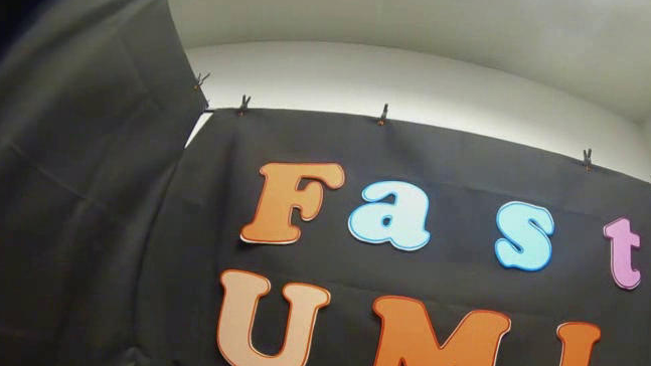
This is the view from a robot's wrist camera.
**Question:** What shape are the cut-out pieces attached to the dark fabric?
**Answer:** Letters of the alphabet

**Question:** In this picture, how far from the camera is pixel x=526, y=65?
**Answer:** 6.9 feet.

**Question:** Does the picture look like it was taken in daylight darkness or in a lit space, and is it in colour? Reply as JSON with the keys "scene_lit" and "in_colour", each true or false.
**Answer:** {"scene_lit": true, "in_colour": true}

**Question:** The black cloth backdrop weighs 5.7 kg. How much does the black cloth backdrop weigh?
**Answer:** The black cloth backdrop weighs 5.7 kg.

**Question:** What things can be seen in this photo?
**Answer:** Colourful cut-out letters, a black cloth backdrop, several small dark clips and a pale wall are in view.

